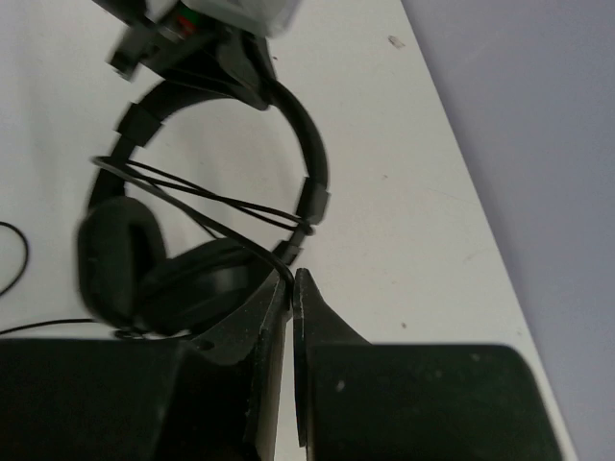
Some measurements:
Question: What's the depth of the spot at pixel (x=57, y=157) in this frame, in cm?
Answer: 38

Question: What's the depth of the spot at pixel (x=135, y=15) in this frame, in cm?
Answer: 18

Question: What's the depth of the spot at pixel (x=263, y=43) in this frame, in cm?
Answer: 24

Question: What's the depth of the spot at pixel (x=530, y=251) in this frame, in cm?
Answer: 55

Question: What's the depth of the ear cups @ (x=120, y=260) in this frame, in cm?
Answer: 24

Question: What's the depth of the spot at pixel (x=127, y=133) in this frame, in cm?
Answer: 27

